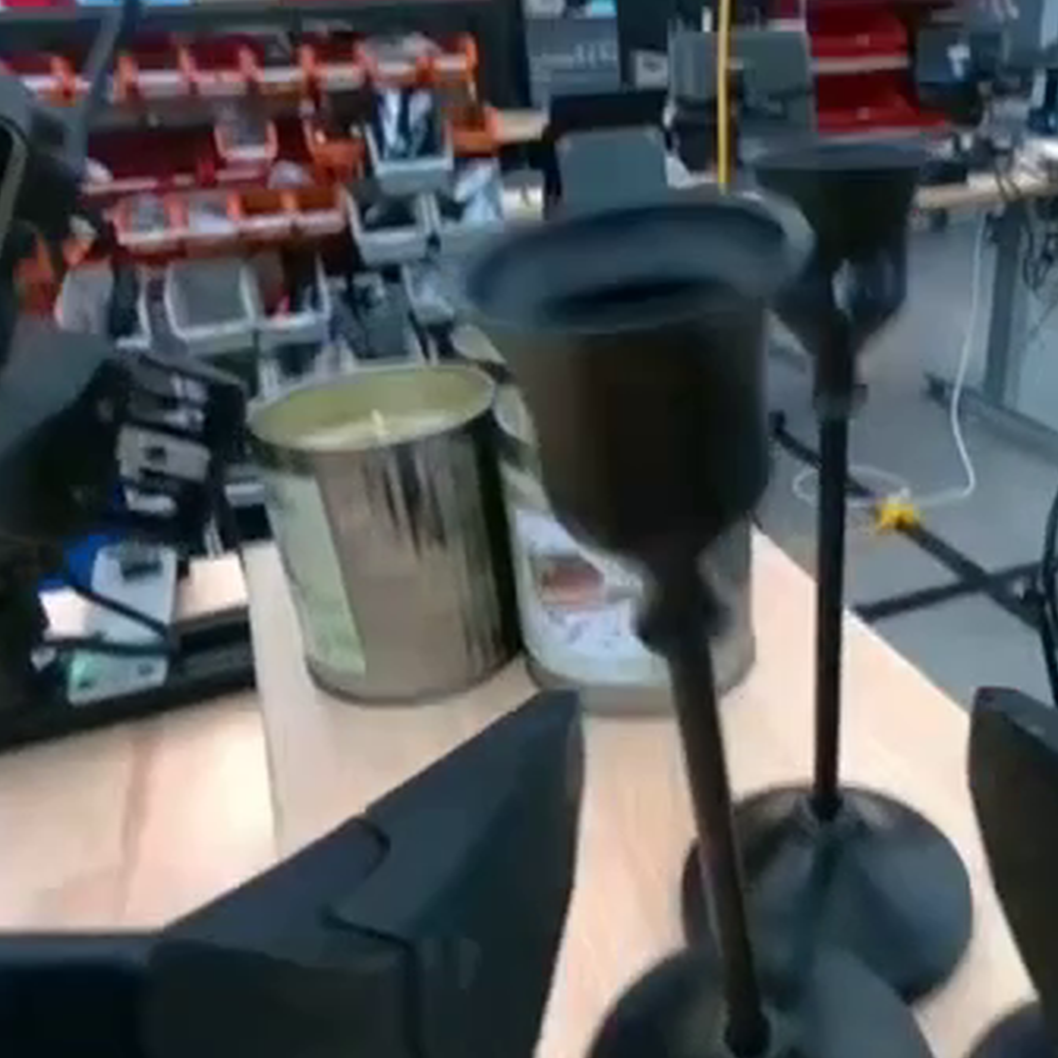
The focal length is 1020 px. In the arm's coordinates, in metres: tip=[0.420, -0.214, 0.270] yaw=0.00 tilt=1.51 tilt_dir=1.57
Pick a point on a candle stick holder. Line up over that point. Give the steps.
Candle stick holder: pixel (615, 294)
Going straight down, the gripper lands at: (772, 727)
Error right in the image ≈ -0.014 m
Error up in the image ≈ 0.000 m
Image right, in the arm's axes = (cos(yaw), sin(yaw)) = (cos(0.00), sin(0.00)) = (1.000, 0.000)
Image up, in the arm's axes = (-sin(yaw), cos(yaw)) = (0.000, 1.000)
Move = error right × image right + error up × image up = -0.014 × (1.000, 0.000) + 0.000 × (0.000, 1.000) = (-0.014, 0.000) m
Target = tip + move = (0.420, -0.214) + (-0.014, 0.000) = (0.406, -0.214) m
Length of the move = √((-0.014)² + 0.000²) = 0.014 m
Lined up already (within 0.02 m)? 0.014 < 0.02, so yes
